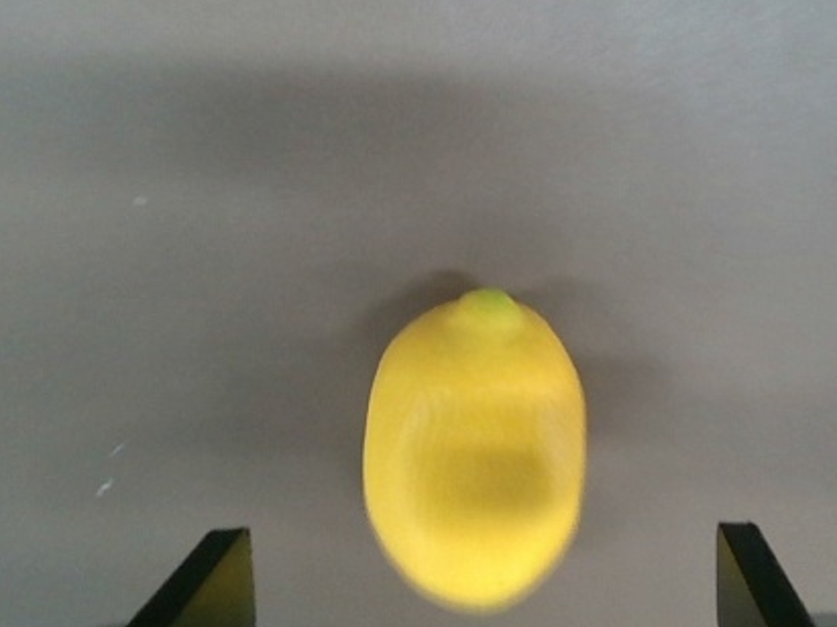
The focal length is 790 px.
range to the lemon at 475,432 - 7.8 inches
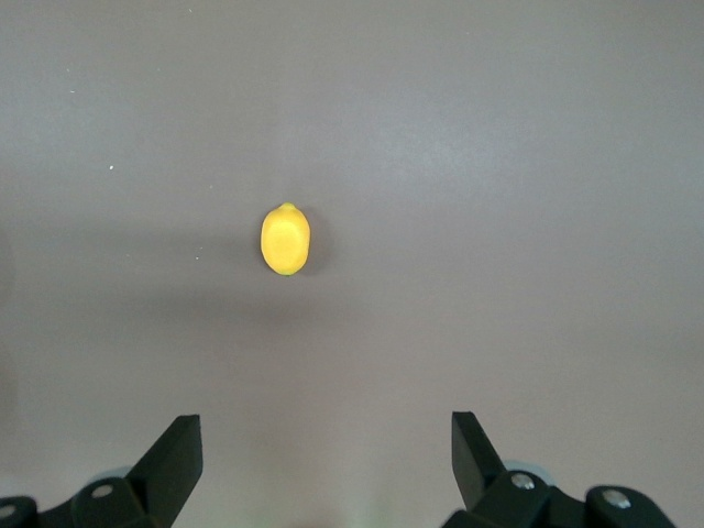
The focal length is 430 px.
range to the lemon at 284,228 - 20.2 inches
